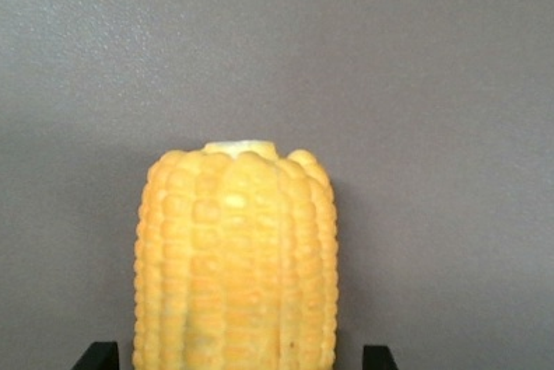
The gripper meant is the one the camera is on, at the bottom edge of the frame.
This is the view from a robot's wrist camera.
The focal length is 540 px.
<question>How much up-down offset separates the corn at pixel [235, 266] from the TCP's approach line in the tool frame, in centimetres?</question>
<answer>Nudge it 4.3 cm up.</answer>
